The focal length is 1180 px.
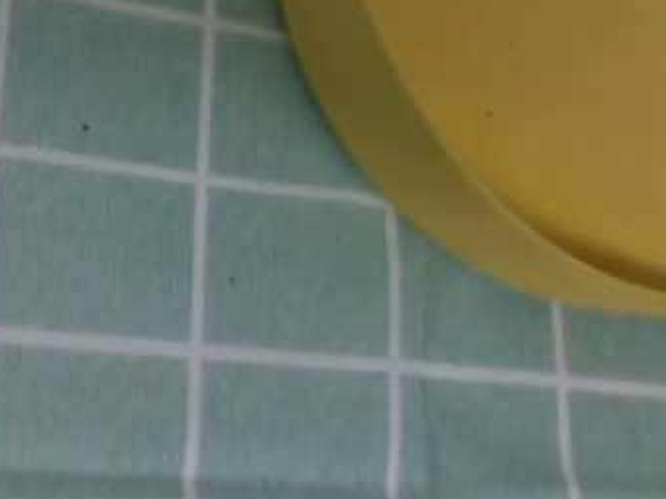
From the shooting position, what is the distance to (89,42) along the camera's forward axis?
29.5 cm

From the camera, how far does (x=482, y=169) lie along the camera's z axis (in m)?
0.317

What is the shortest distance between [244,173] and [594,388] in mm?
112

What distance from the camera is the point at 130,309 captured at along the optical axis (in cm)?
28.2

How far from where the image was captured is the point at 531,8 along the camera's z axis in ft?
1.120

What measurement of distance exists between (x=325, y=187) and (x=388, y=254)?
24 mm

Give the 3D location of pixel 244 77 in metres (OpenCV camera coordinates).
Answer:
(-0.023, -0.045, 0.309)

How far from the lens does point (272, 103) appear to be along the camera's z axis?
0.310 m

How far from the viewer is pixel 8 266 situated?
0.898ft

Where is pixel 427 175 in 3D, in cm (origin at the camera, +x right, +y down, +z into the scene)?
(2.3, -1.8, 28.8)

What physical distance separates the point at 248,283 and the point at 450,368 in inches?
2.30

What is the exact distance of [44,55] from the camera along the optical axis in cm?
28.9

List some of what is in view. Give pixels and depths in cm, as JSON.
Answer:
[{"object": "dustpan", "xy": [556, 28], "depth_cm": 34.2}]

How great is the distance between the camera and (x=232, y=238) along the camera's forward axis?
0.296 metres

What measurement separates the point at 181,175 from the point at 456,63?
0.086 m
